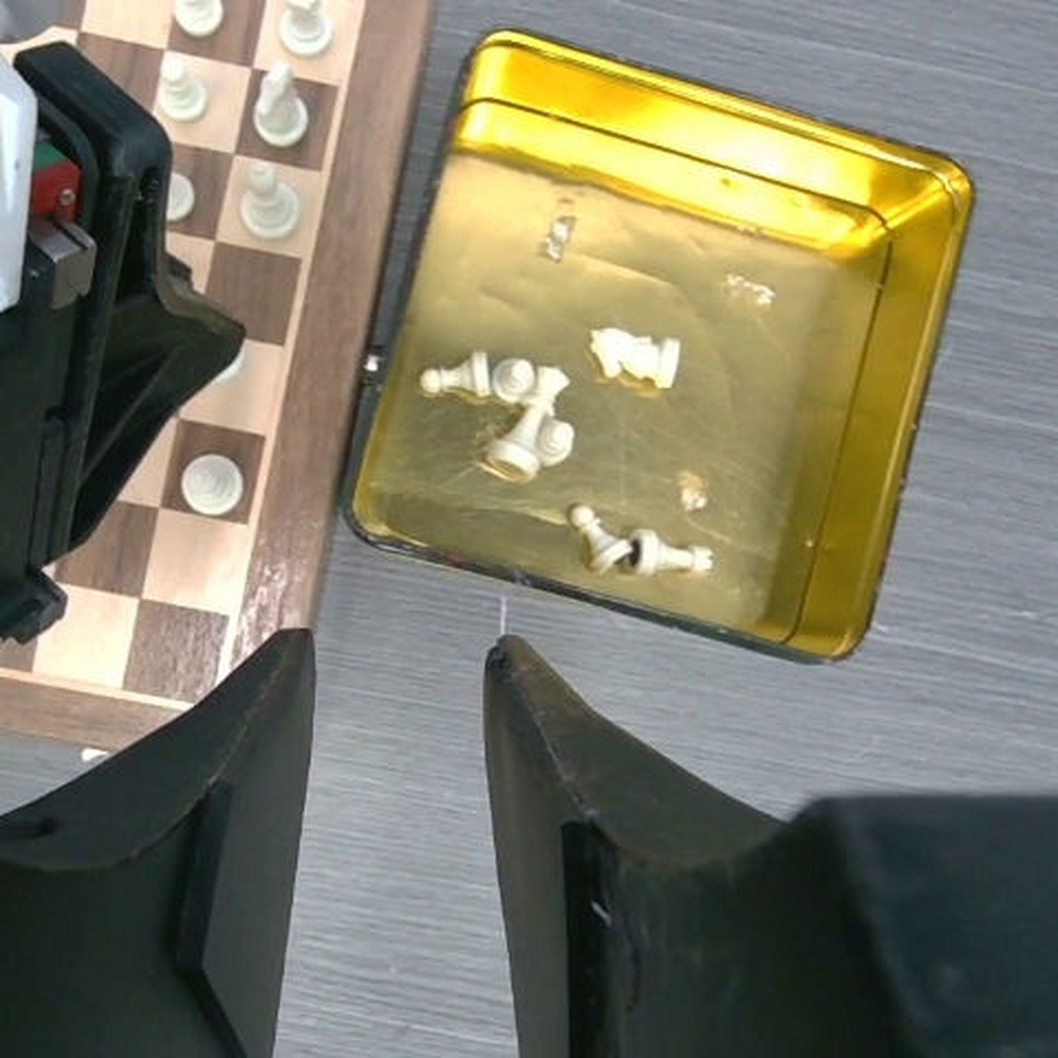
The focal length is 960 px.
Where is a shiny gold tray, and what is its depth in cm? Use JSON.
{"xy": [660, 210], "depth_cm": 35.0}
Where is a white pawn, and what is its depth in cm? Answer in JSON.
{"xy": [270, 203], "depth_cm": 30.4}
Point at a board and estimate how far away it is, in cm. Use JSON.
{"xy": [186, 585], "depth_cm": 31.7}
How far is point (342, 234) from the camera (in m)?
0.324
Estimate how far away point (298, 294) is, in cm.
32.2
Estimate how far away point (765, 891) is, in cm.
4.0
